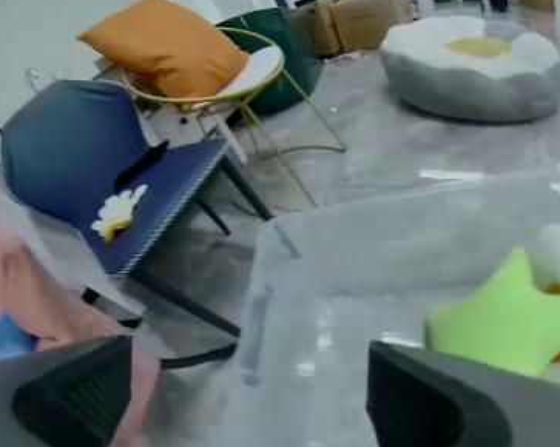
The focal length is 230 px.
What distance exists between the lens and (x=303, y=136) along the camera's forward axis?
120.5cm

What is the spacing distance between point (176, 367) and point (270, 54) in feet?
3.22

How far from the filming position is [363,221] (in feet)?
1.37

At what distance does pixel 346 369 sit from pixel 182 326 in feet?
1.80

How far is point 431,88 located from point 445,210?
0.74 m

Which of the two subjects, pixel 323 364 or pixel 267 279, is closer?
pixel 267 279

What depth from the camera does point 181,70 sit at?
59.1cm

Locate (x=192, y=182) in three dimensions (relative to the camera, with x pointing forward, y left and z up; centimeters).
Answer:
(43.2, 17.1, 8.2)

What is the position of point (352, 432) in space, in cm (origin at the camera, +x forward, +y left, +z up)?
(38.8, -16.8, -43.7)

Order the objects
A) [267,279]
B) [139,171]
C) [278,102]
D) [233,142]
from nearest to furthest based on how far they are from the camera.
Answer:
1. [267,279]
2. [139,171]
3. [233,142]
4. [278,102]

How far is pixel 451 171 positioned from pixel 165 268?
3.813 ft

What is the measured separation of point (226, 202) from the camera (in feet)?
3.54

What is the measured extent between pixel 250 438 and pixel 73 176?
28.82 inches

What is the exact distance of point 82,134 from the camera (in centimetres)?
50.2

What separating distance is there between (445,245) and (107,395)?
521mm

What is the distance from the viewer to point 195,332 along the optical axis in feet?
2.27

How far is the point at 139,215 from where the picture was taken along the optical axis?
0.42 meters

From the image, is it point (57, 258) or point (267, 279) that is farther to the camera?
point (57, 258)

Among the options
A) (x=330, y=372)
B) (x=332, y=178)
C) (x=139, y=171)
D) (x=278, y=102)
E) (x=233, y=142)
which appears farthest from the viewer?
(x=278, y=102)

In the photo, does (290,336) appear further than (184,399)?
No

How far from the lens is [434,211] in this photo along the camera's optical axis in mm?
374

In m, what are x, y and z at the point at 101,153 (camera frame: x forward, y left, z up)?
(0.547, 0.516, 0.213)

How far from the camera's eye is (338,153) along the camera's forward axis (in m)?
0.99
